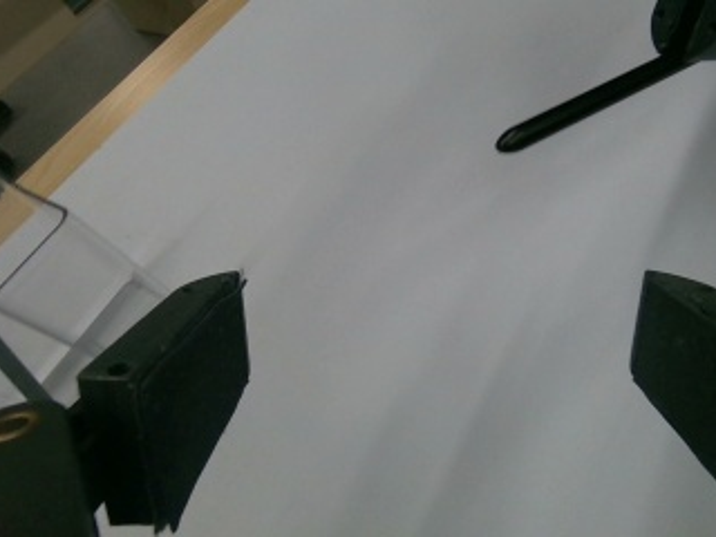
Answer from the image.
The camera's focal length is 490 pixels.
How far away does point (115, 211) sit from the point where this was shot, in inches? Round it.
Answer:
13 in
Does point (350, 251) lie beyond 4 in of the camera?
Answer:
yes
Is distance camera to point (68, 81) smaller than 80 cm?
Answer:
no
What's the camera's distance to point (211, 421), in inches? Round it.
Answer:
3 in
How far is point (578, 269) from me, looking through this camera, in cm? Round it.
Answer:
21 cm
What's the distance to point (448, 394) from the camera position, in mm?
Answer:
199 mm
